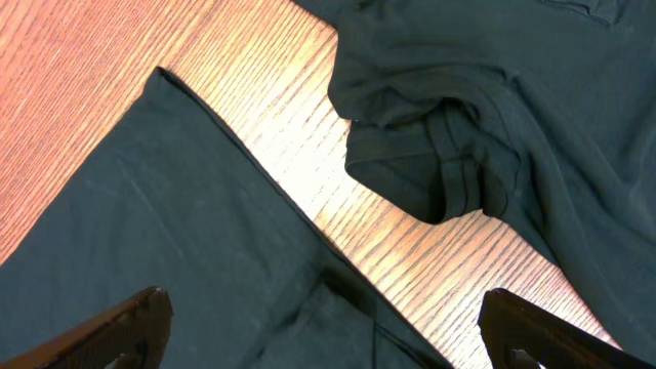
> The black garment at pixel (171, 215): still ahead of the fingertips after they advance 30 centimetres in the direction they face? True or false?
false
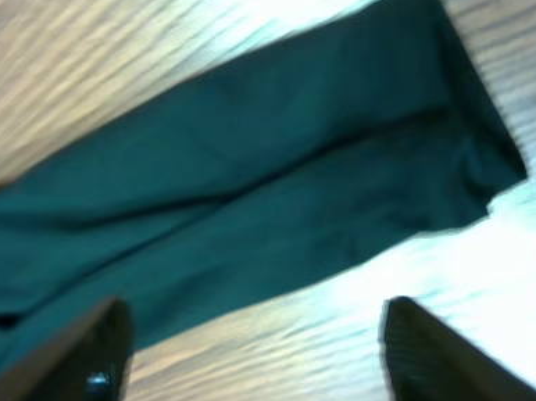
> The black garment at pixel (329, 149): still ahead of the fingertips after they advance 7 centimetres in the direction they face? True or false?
true
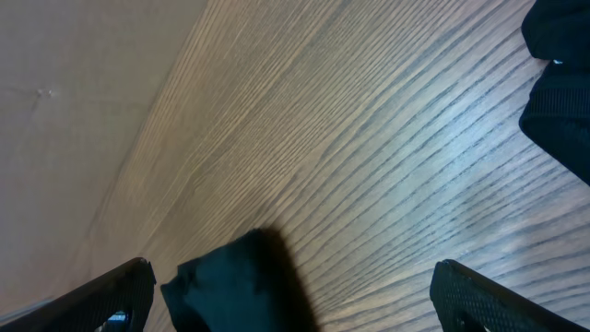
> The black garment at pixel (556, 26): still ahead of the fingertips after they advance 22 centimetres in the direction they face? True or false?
false
